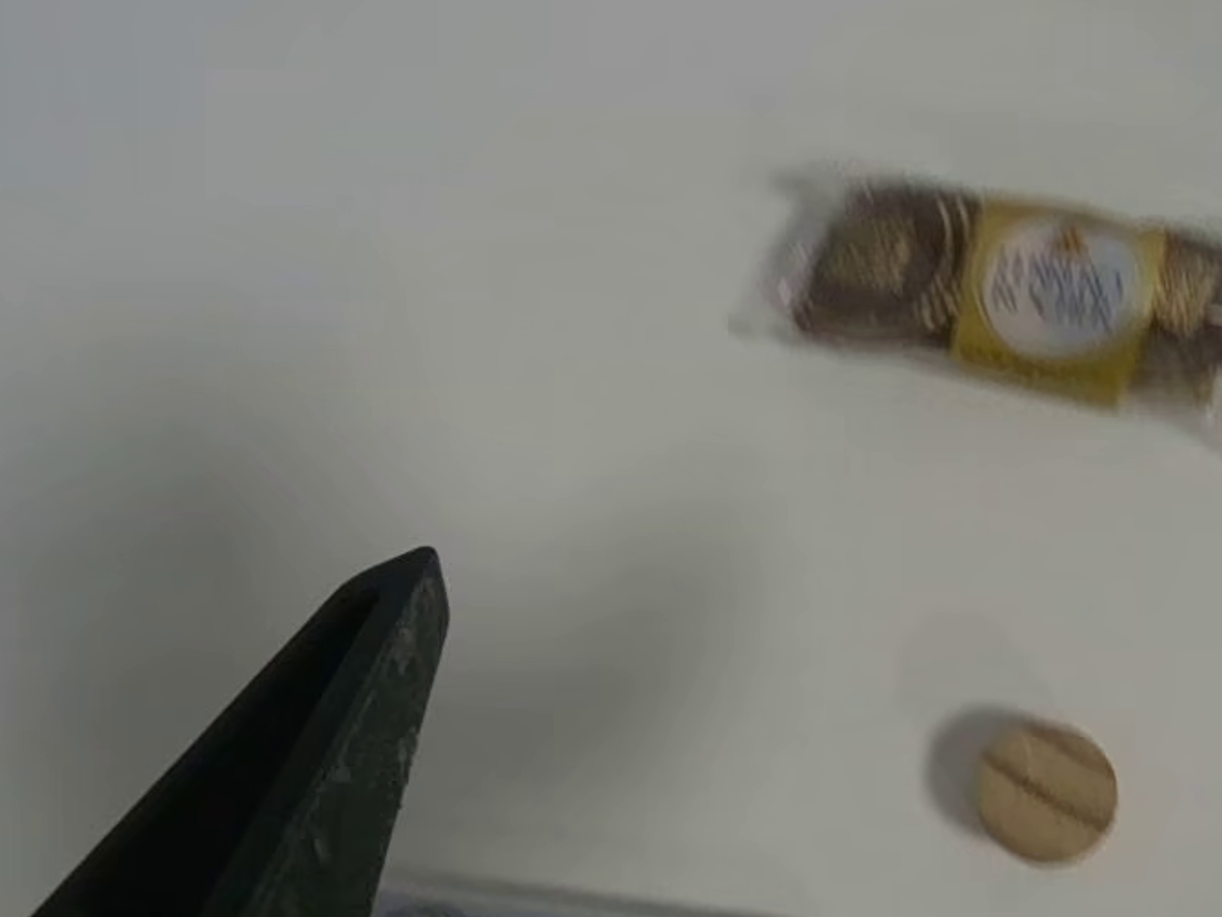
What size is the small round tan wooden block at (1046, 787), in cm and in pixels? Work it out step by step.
Physical size ≈ 3.1 cm
Edge pixels: (1046, 725), (1046, 863)
Apparent size = 863 - 725 = 138 px
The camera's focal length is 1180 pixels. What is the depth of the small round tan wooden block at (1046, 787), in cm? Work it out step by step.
Distance = focal length × physical size / apparent size = 1180 × 3.1 / 138 = 26.5 cm
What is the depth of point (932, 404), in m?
0.299
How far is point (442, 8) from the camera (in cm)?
33.0
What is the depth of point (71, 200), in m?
0.340
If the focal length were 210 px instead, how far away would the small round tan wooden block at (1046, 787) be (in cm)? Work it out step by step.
Distance = focal length × physical size / apparent size = 210 × 3.1 / 138 = 4.7 cm
